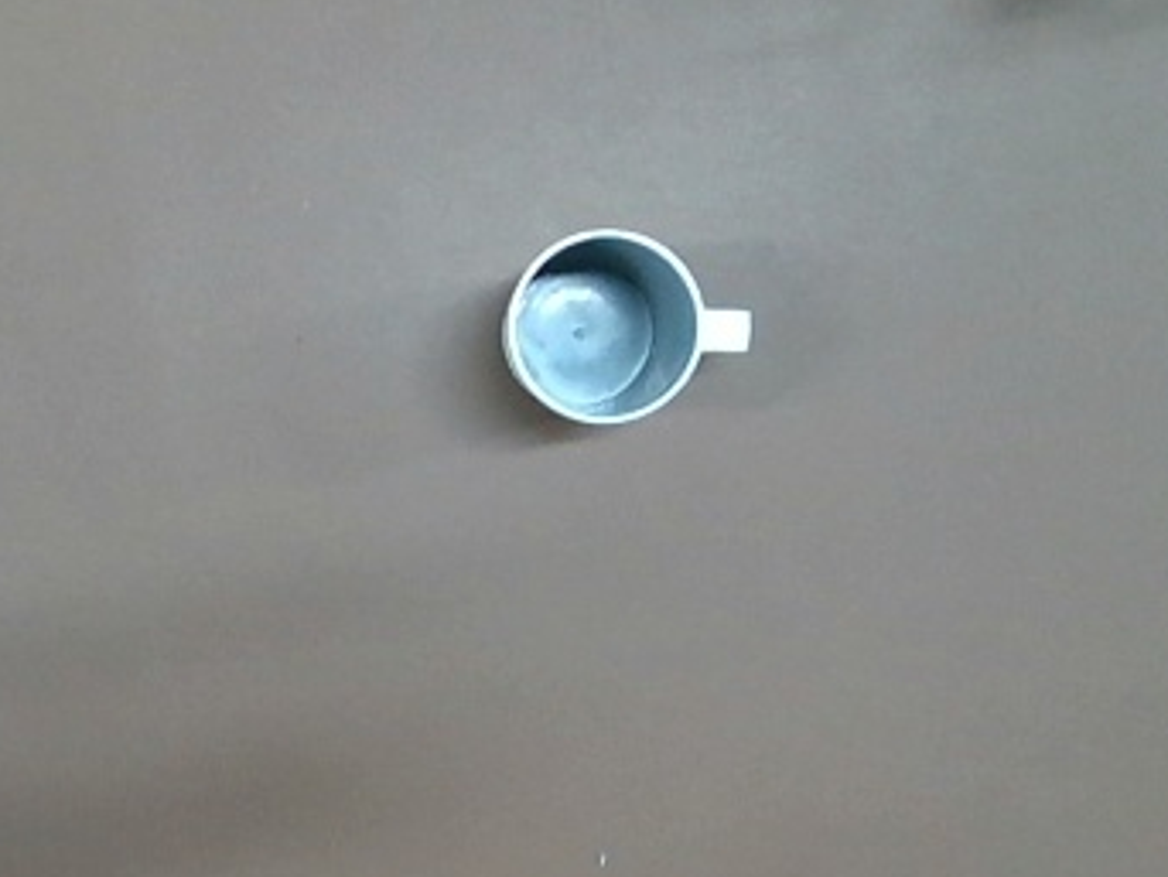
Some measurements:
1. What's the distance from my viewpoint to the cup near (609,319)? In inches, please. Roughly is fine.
It's roughly 26 inches from the lens.
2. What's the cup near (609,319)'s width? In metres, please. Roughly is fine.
Something like 0.10 metres.
